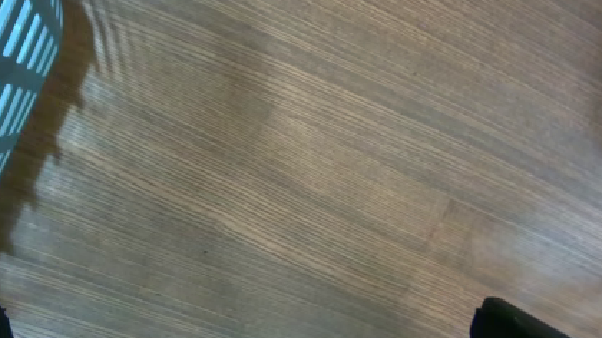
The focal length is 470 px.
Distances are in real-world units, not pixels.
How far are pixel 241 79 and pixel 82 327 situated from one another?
0.21 meters

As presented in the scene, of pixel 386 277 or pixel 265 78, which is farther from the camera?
pixel 386 277

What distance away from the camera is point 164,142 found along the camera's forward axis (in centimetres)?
32.3

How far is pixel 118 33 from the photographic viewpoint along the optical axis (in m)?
0.31

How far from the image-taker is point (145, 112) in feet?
1.04

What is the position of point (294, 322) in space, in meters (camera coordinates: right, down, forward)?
(-0.006, 0.117, 0.358)

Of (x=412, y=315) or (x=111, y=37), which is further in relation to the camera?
(x=412, y=315)

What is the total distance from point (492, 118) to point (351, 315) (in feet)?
0.64

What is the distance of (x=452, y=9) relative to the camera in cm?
37.9

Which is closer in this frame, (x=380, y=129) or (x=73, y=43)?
(x=73, y=43)

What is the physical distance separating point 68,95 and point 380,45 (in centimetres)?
23.3

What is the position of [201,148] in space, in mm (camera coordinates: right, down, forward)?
(-72, -15, 330)

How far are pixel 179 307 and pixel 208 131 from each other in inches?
5.12

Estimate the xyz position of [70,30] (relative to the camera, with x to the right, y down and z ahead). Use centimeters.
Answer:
(-15.8, -9.5, 30.1)

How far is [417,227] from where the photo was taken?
381 mm

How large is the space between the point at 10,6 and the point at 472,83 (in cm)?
33.4

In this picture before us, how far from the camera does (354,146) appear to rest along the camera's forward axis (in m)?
0.36

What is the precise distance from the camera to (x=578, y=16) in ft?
1.35

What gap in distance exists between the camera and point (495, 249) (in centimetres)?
40.2

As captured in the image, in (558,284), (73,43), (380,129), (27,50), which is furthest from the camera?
(558,284)

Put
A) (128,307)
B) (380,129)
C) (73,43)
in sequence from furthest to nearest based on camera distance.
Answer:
(380,129), (128,307), (73,43)

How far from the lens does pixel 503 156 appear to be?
399mm

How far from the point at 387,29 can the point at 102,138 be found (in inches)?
8.96
